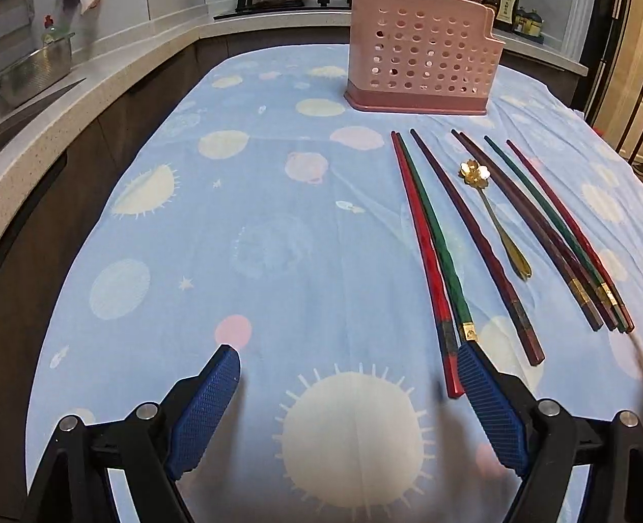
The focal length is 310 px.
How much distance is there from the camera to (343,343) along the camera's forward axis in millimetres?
147

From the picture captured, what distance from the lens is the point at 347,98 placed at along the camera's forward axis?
0.329 meters

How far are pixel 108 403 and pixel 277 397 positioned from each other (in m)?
0.092

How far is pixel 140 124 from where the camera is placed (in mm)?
467

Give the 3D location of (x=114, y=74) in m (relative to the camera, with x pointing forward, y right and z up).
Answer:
(0.336, -0.323, 0.279)

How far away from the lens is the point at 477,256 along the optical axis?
0.181m

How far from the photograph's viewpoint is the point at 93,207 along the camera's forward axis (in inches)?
14.09

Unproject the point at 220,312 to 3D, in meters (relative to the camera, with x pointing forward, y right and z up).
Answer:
(0.158, -0.054, -0.027)

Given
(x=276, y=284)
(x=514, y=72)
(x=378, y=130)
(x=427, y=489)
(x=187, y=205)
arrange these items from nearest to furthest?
(x=427, y=489) < (x=276, y=284) < (x=187, y=205) < (x=378, y=130) < (x=514, y=72)

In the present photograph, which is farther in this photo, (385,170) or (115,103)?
(115,103)

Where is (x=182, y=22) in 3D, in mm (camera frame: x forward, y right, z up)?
(758, -496, 801)

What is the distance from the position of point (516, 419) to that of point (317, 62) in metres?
0.518

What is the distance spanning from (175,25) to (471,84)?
95.4 centimetres

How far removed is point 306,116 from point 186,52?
0.586m

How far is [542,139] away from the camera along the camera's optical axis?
299 mm

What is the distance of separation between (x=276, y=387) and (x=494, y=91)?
1.726 ft

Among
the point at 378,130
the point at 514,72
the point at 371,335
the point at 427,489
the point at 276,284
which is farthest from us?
the point at 514,72

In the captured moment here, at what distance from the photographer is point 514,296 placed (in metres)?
0.156

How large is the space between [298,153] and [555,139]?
0.338 meters

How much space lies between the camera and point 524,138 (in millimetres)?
295

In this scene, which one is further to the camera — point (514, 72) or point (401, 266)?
point (514, 72)

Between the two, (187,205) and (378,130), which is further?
(378,130)

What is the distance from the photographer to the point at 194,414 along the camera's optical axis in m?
0.079
